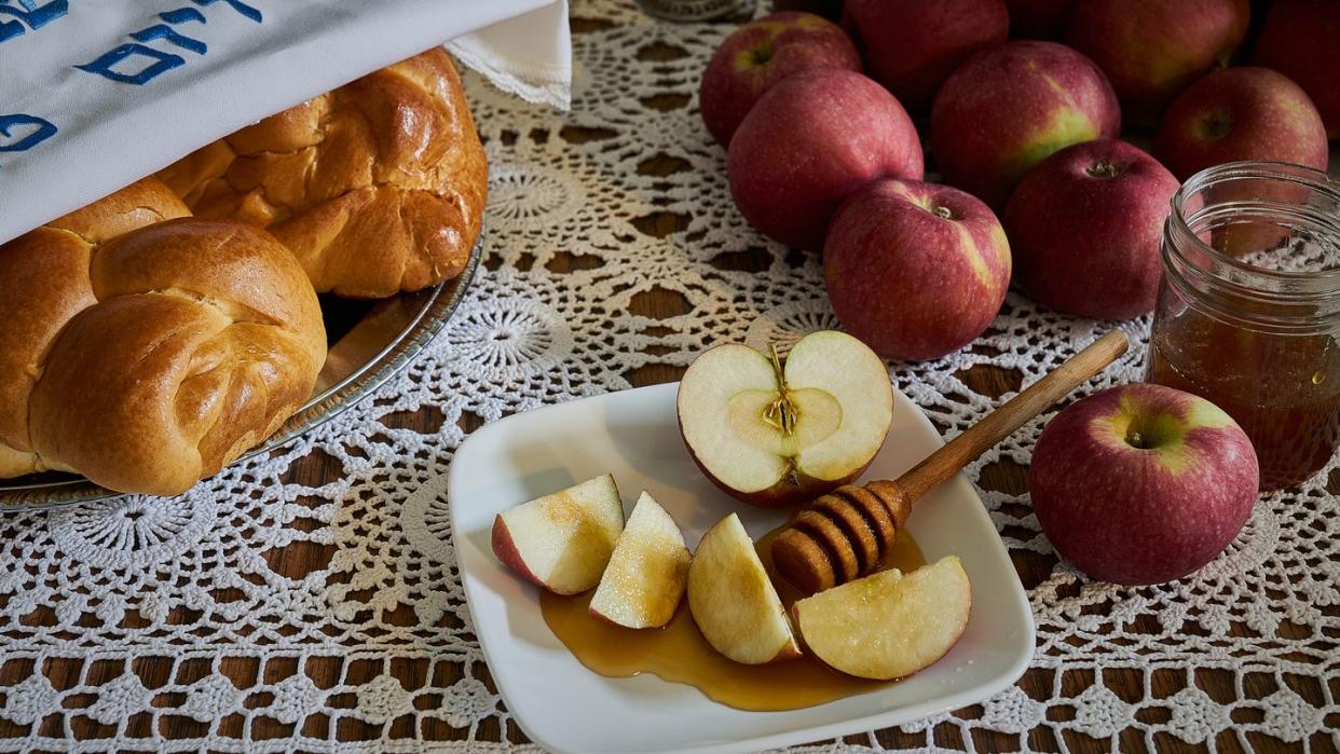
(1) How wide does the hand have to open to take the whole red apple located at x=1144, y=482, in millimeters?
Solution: Approximately 75 mm
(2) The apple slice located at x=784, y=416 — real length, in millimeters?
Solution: Approximately 74 mm
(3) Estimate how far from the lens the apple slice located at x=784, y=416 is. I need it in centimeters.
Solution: Approximately 66 cm
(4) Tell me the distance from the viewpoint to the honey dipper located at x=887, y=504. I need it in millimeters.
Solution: Approximately 631 mm
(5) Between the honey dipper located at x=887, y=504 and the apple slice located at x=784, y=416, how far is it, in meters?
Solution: Approximately 0.06 m
